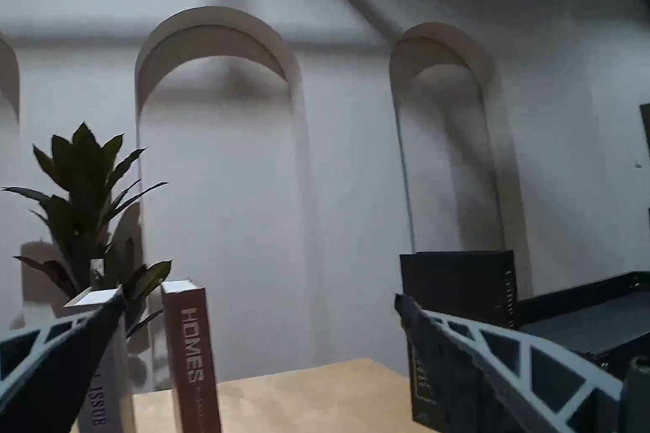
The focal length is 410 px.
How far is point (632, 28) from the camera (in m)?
3.111
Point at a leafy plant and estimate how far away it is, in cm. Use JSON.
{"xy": [79, 165], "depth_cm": 139.5}
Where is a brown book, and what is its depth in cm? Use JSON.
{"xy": [191, 363], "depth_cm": 40.5}
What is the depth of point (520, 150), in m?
2.276
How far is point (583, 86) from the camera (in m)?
2.504
